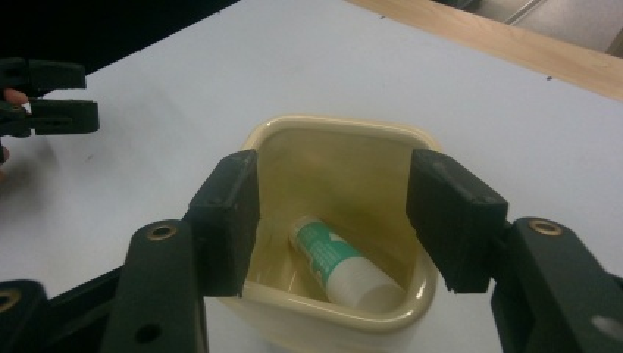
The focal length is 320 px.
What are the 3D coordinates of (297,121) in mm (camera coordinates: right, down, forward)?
(-6, -25, 144)

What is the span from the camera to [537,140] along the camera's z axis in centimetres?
25.5

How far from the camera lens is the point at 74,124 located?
0.233 metres

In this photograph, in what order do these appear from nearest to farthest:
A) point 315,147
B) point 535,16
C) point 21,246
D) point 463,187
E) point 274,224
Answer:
point 463,187
point 315,147
point 274,224
point 21,246
point 535,16

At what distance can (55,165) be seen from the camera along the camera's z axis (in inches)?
11.64

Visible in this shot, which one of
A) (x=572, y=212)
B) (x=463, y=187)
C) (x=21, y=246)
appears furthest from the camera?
(x=21, y=246)

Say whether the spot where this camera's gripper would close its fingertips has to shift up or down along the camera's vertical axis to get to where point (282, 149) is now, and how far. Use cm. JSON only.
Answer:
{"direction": "up", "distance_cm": 2.2}

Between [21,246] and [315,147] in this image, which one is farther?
[21,246]

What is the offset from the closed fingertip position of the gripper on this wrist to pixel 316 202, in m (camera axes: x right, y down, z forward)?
(-0.005, 0.006, 0.072)

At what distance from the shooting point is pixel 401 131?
13.0 cm

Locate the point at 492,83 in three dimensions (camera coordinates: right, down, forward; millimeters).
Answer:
(173, -89, 300)

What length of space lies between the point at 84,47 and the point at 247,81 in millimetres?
323

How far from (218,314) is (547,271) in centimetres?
18.7

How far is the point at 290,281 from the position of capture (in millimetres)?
202

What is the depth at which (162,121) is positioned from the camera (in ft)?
1.048

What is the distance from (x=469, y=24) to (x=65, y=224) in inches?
19.12

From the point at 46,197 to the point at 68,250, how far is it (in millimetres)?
67

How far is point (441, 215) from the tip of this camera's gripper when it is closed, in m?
0.037

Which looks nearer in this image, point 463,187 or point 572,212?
point 463,187

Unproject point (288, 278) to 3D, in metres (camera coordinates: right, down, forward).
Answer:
(-0.014, 0.064, 0.202)

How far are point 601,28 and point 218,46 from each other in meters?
1.882

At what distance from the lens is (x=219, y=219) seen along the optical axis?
0.247 ft

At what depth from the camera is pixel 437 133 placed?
0.886 feet

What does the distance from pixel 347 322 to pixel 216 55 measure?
369 mm

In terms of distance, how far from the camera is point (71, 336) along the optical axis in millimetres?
61

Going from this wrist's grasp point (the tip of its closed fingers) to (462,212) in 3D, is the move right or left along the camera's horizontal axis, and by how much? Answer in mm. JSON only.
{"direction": "right", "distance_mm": 28}

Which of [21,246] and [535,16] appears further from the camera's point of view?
[535,16]
